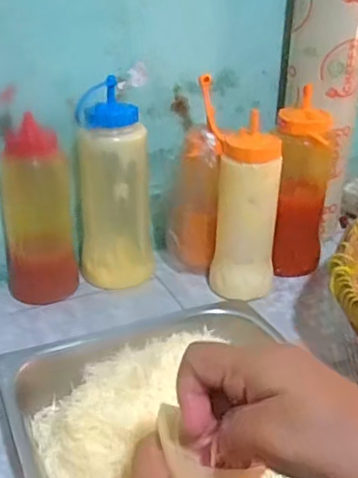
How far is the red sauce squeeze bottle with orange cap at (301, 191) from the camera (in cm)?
69.1
